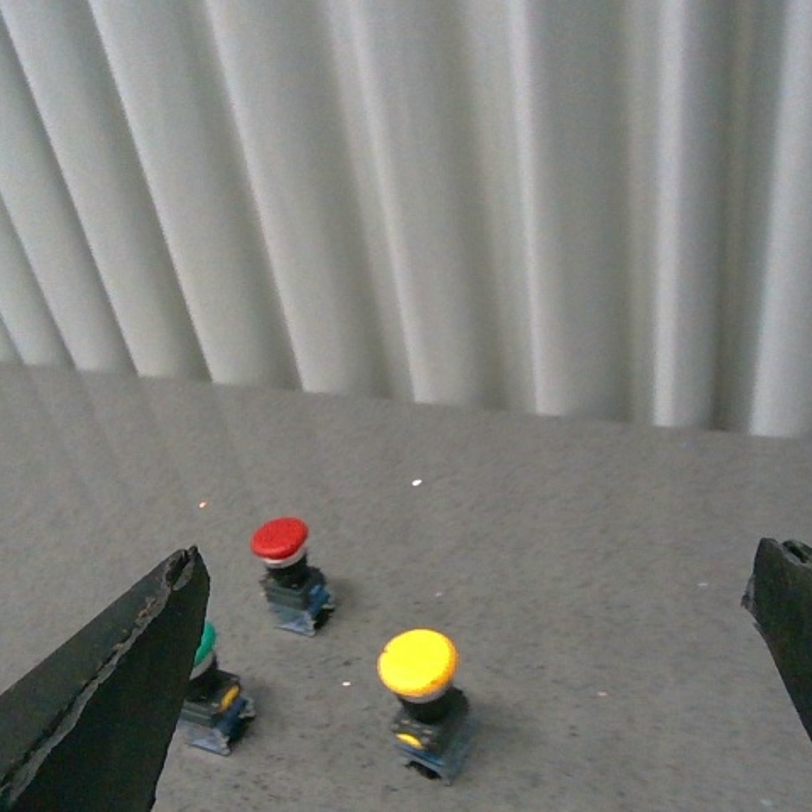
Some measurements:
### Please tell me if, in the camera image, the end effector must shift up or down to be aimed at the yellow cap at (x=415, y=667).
down

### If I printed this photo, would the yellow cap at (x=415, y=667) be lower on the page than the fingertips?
yes

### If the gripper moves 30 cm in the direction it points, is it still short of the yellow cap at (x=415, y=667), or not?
no

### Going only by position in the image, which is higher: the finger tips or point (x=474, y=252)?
point (x=474, y=252)

